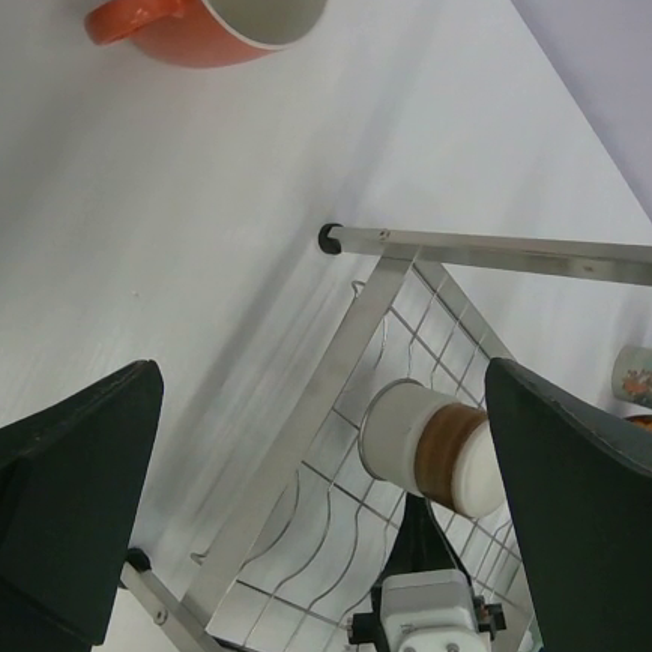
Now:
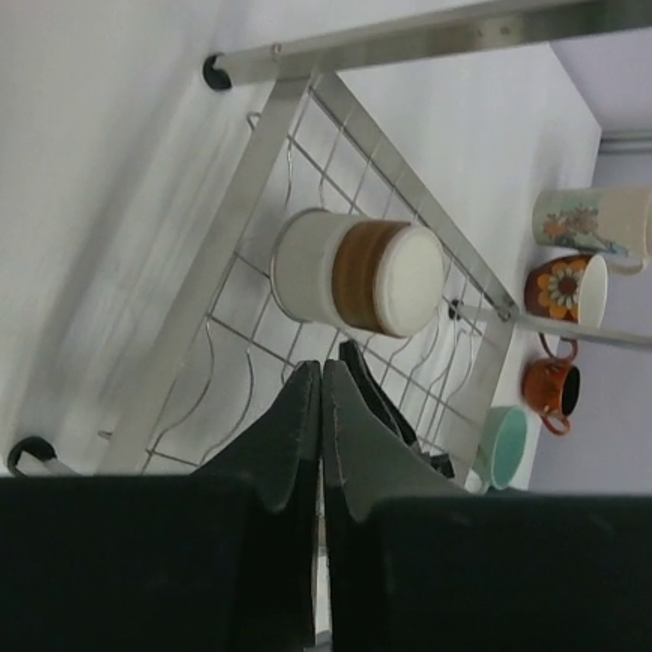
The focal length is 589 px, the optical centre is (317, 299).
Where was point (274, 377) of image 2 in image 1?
[348, 514]
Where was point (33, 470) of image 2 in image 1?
[131, 582]
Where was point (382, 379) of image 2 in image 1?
[447, 525]
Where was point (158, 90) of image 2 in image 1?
[282, 255]
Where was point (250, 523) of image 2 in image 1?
on the gripper
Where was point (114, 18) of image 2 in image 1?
[256, 198]
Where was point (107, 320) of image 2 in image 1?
[211, 449]
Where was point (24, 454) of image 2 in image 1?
[126, 564]
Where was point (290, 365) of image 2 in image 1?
[364, 509]
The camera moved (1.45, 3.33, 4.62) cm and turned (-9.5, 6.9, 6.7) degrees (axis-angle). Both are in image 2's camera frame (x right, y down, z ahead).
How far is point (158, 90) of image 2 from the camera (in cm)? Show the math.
Same point in image 1: (282, 255)
Lens distortion: small
Corrected for the turn = (282, 255) rotated by (9.5, -6.9, -6.7) degrees = (197, 162)
Disparity in y = 162 − 90 = 72 px
Pixels from centre = 162 − 299 = -137 px
Depth = (focal length × move down − pixels from centre × move ahead) / disparity = (589 × 3.33 − (-137) × 4.62) / 72 = (1961.37 − (-632.94)) / 72 = 2594.31 / 72 = 36.0 cm
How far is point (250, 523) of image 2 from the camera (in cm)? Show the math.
Same point in image 1: it moves with the camera, so can't triangulate
Estimated depth ≈ 4.0 cm
